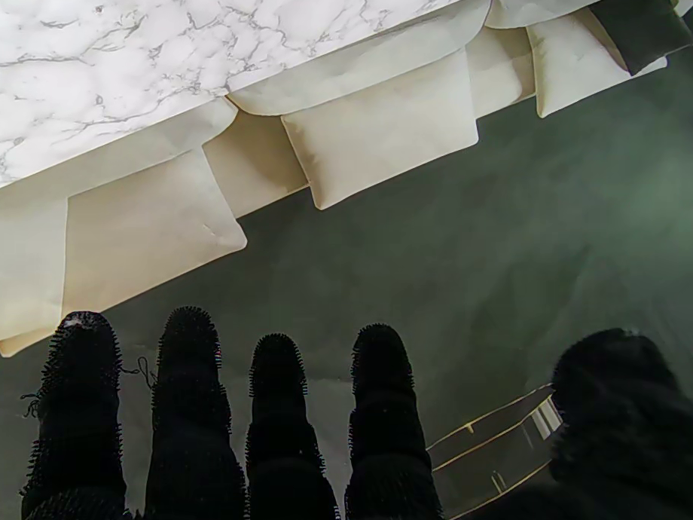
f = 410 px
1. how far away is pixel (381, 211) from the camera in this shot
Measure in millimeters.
Around 679 millimeters.
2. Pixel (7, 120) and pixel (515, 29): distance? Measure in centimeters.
Around 74.2 centimeters.
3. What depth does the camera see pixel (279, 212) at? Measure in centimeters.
Around 59.5 centimeters.
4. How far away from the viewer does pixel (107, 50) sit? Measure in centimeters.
Around 22.7 centimeters.
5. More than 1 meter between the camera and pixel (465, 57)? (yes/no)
No.
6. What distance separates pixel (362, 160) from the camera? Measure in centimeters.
Around 65.5 centimeters.
